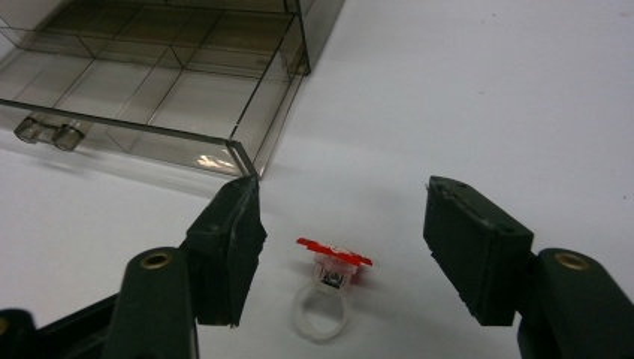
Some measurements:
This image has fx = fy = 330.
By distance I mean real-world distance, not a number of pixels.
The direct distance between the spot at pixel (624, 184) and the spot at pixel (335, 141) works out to 12 centimeters.
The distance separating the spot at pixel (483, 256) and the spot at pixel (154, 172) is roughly 16 centimeters.
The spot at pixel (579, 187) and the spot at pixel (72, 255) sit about 22 centimeters from each other.
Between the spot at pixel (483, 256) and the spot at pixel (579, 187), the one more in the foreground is the spot at pixel (483, 256).
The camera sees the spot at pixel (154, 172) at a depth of 17 centimeters.
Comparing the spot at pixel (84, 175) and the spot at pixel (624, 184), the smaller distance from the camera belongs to the spot at pixel (624, 184).
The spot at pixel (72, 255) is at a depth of 15 centimeters.
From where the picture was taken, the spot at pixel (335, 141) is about 16 centimeters away.
